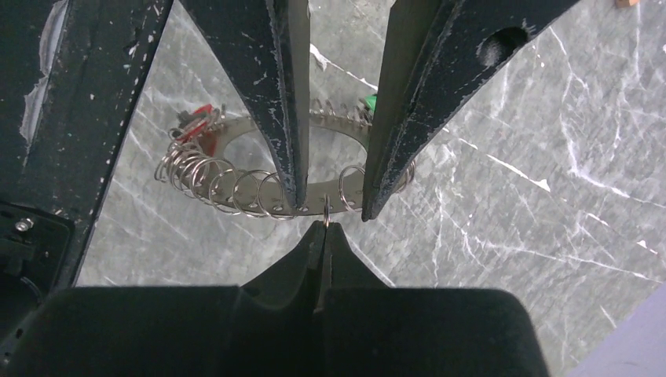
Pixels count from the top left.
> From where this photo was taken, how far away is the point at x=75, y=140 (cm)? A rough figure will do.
31
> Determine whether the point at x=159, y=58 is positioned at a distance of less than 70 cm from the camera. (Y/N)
Y
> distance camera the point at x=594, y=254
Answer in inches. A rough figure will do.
18
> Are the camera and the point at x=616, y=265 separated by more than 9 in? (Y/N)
Y
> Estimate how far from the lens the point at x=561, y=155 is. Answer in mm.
381
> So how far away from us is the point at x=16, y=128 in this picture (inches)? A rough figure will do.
11
